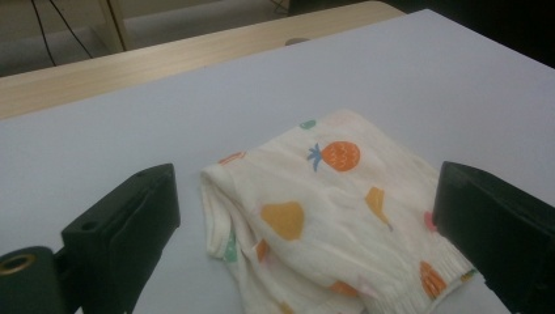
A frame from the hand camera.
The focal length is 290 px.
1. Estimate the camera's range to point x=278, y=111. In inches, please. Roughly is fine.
Around 10 inches
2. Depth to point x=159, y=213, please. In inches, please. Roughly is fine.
Around 3 inches
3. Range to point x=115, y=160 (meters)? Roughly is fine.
Around 0.21 meters
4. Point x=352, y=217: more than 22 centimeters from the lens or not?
No
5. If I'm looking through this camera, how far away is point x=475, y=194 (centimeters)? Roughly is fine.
Around 8 centimeters
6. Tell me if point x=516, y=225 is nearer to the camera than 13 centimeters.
Yes
